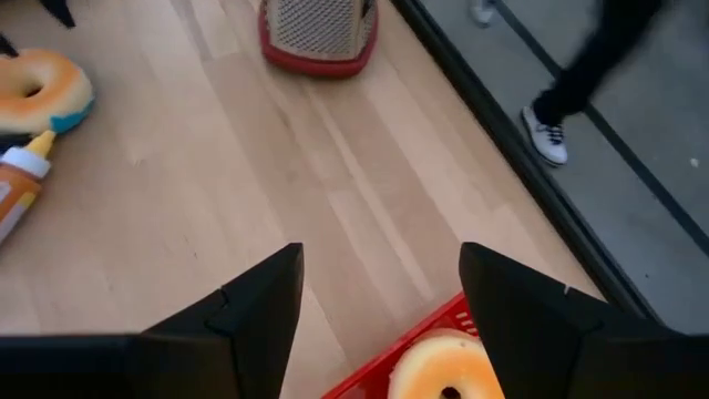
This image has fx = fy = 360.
Side of the orange doughnut near x=440, y=371 with respect to the end effector: left or right?
right

camera to the orange doughnut near x=440, y=371 distance pls
0.233 m

Work out whether, in its camera frame, the gripper shifts up or down to point straight at the orange doughnut near x=440, y=371.
down

